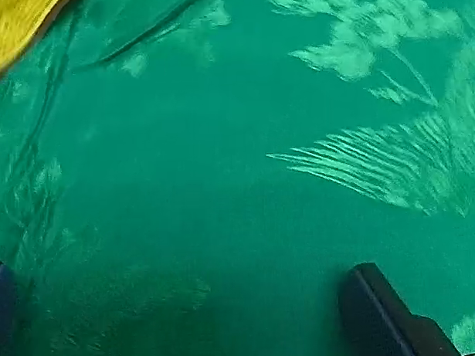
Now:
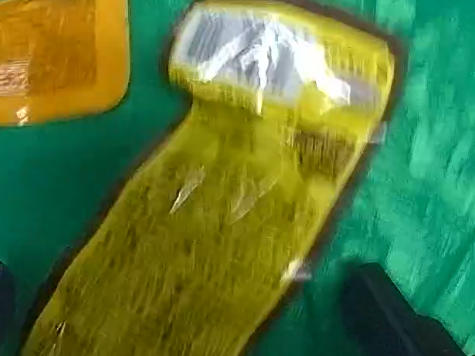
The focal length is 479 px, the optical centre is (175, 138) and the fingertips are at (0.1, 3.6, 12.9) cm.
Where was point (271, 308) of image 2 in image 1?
[47, 18]
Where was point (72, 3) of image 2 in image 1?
out of view
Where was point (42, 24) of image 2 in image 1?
out of view
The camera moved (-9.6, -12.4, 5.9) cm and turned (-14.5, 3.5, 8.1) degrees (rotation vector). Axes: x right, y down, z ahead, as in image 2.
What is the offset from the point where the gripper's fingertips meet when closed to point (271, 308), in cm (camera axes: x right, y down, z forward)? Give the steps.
Match in image 1: (47, 18)
Lens distortion: significant, but it mostly cancels in the depth
Corrected for the turn = (47, 18) rotated by (14.5, -3.5, -8.1) degrees = (-26, -102)
Parallax in y = -102 − 308 = -410 px
Pixels from centre = -102 − 138 = -240 px
Depth = (focal length × move down − pixels from centre × move ahead) ÷ parallax = (479 × (-12.4) − (-240) × 5.9) ÷ (-410) = (-5939.6 − (-1416)) ÷ (-410) = -4523.6 ÷ (-410) = 11.0 cm
Right of the camera ≈ 2.3 cm
Down from the camera ≈ 4.1 cm
From the fingertips = (right, down, depth) − fingertips = (2.3, 4.1, 11.0) − (0.1, 3.6, 12.9) = (2.2, 0.5, -1.9) cm
Would closing now pinch that exact spot? maybe
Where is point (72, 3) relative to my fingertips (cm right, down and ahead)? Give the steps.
Match in image 1: out of view, so can't triangulate
Depth ≈ 14.2 cm
Right of the camera ≈ -3.2 cm
Down from the camera ≈ -4.2 cm
From the fingertips = (right, down, depth) − fingertips = (-3.2, -4.2, 14.2) − (0.1, 3.6, 12.9) = (-3.3, -7.8, 1.3) cm
Would closing now pinch that exact spot? no
